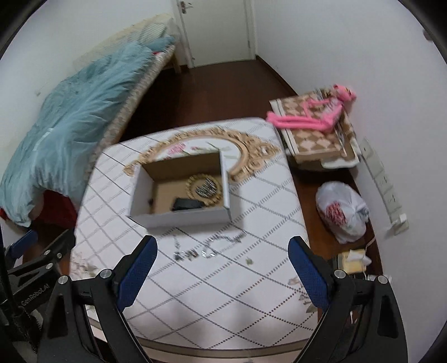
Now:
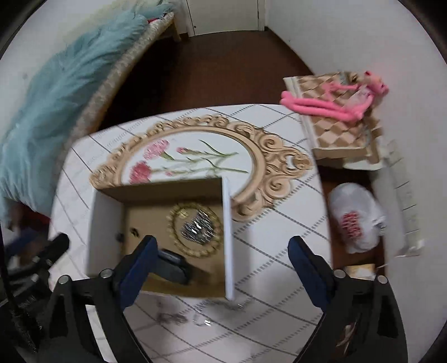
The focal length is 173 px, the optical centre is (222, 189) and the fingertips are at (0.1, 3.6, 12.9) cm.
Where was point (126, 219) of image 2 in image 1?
[155, 190]
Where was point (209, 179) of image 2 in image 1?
[212, 153]
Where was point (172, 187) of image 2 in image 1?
[191, 160]
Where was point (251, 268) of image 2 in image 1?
[242, 211]
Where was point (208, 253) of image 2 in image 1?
[214, 202]
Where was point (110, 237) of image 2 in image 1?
[144, 201]
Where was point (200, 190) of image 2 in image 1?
[207, 164]
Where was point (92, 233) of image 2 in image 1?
[134, 194]
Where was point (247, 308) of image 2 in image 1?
[242, 239]
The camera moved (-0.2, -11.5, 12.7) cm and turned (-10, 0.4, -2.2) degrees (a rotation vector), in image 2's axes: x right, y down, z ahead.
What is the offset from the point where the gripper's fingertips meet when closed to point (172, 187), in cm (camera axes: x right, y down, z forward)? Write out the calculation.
In image 1: (191, 160)
Lens distortion: small
Corrected for the turn = (191, 160) rotated by (10, -0.4, 2.2) degrees = (190, 126)
Shift in y = 126 - 187 = -61 px
Pixels from centre = 126 - 189 = -63 px
Depth = (focal length · move down - pixels from centre · move ahead) / shift = (173 · (-11.5) - (-63) · 12.7) / (-61) = (-1989.5 - (-800.1)) / (-61) = -1189.4 / (-61) = 19.5 cm
Right of the camera ≈ -5.8 cm
Down from the camera ≈ -0.3 cm
From the fingertips = (right, down, depth) - fingertips = (-5.8, -0.3, 19.5) - (0.1, 3.6, 12.9) = (-5.9, -3.9, 6.6) cm
Is that point where the fingertips would close? no
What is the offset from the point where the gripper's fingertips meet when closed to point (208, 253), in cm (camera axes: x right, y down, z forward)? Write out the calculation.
In image 1: (214, 202)
Lens distortion: small
Corrected for the turn = (214, 202) rotated by (10, -0.4, 2.2) degrees = (213, 171)
Shift in y = 171 - 253 = -82 px
Pixels from centre = 171 - 189 = -18 px
Depth = (focal length · move down - pixels from centre · move ahead) / shift = (173 · (-11.5) - (-18) · 12.7) / (-82) = (-1989.5 - (-228.6)) / (-82) = -1760.9 / (-82) = 21.5 cm
Right of the camera ≈ -1.8 cm
Down from the camera ≈ 8.3 cm
From the fingertips = (right, down, depth) - fingertips = (-1.8, 8.3, 21.5) - (0.1, 3.6, 12.9) = (-1.9, 4.7, 8.6) cm
Is that point where the fingertips would close? no
